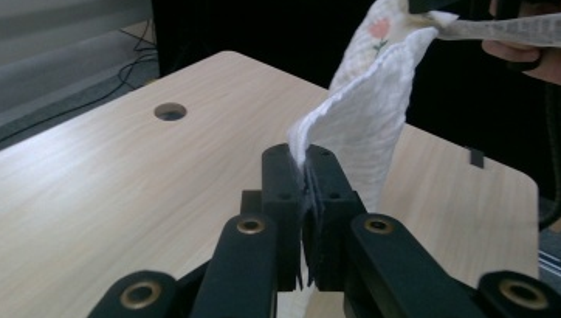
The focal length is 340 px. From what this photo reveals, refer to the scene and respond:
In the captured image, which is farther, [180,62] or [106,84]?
[106,84]

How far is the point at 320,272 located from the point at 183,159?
39.3 centimetres

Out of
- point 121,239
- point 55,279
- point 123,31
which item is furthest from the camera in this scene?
point 123,31

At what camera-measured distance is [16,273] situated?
0.295 m

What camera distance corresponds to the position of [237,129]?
504mm

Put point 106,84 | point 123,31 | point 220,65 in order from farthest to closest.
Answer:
point 123,31 > point 106,84 > point 220,65

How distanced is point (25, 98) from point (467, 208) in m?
1.750

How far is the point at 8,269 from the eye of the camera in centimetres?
29.7

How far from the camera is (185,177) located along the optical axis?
1.364 feet

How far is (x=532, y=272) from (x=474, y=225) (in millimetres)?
71

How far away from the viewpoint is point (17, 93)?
1.422 m

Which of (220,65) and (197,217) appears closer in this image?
(197,217)

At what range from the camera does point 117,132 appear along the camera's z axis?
1.497 feet

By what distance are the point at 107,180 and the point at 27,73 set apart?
147.0 centimetres

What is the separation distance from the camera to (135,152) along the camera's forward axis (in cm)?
43.4

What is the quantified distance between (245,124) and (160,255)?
0.244 metres

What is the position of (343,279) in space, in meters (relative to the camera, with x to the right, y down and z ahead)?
(0.013, 0.025, 0.071)

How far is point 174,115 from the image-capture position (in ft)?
1.659

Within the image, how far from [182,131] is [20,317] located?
0.923ft

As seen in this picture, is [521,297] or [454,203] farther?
[454,203]

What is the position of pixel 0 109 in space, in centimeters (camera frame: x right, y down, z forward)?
(-120.9, -21.4, 137.7)

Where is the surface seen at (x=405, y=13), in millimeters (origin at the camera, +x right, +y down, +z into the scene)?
(92, -107, 249)

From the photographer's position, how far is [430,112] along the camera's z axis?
117.8 centimetres
